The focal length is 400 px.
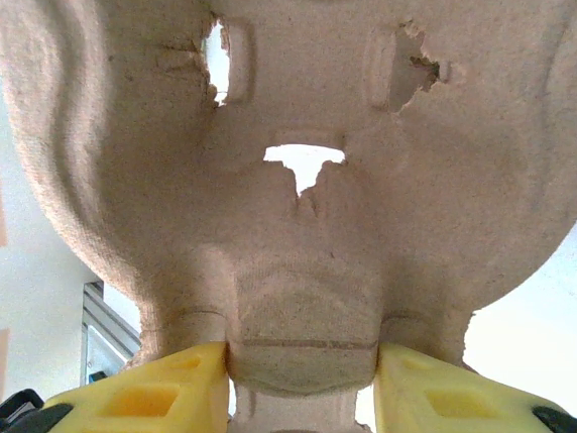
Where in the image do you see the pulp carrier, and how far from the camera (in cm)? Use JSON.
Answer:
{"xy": [299, 110], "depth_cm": 8.5}

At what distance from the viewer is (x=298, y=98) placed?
0.275 feet

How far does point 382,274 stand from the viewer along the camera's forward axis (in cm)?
7.9

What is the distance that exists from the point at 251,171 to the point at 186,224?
0.019 meters

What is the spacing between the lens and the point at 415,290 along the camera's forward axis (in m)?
0.085

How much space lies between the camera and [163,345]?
87mm

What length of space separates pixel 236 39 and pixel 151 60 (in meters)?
0.017

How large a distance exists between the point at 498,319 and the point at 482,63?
0.220 metres

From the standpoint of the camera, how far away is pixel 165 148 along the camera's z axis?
82 millimetres

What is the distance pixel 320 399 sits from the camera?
0.312 feet

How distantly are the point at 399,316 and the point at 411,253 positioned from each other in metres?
0.017

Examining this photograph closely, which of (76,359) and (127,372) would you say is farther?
(76,359)

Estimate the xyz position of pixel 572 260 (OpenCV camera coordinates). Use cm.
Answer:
(15.9, 2.5, 21.6)

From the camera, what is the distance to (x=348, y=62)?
3.06 inches

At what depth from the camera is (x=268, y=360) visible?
0.082 meters

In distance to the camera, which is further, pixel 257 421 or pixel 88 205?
pixel 257 421

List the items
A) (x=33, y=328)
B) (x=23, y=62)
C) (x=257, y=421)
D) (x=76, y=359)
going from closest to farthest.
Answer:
(x=23, y=62) → (x=257, y=421) → (x=33, y=328) → (x=76, y=359)

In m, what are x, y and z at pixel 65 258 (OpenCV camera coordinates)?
(-0.357, 0.068, 0.636)
